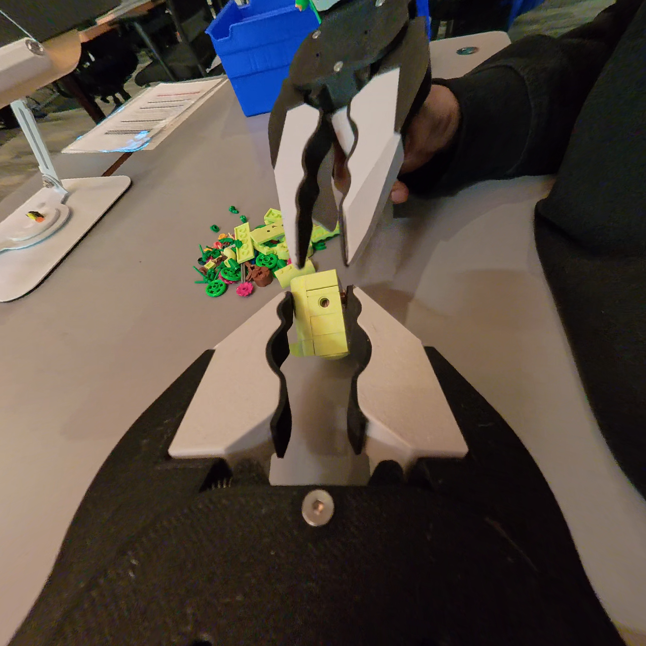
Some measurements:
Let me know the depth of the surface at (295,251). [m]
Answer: About 0.144 meters from the camera.
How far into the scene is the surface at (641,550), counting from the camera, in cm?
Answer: The surface at (641,550) sits about 11.7 centimeters away.
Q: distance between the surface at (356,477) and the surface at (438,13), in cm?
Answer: Estimated: 227.5 centimeters.
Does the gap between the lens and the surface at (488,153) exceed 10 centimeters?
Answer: Yes.
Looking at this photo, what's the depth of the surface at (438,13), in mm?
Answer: 1463 millimeters, roughly.
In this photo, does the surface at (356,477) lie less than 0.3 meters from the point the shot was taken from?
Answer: Yes.
